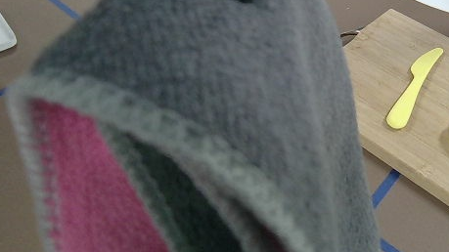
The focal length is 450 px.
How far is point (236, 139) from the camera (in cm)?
8.8
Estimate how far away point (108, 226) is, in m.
0.12
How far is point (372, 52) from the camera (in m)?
0.60
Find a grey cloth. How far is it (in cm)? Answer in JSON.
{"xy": [218, 97], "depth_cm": 8.8}
